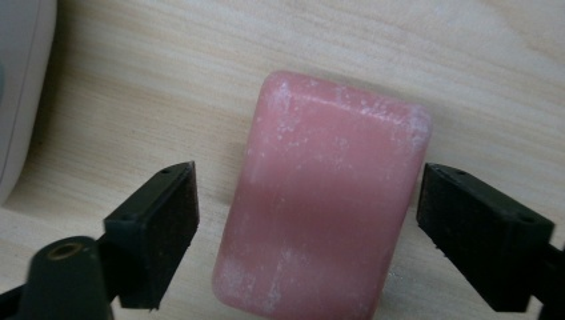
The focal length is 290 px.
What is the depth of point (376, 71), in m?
0.109
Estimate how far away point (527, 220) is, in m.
0.061
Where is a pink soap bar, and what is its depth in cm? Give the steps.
Pixel: (320, 200)
Edge pixels: (237, 183), (401, 226)
Apparent span = √((401 - 237)² + (226 - 183)²) = 170 px
True span ≈ 5.0 cm
Distance = focal length × true span / apparent span = 290 × 5.0 / 170 = 8.5 cm
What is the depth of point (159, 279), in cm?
6.7
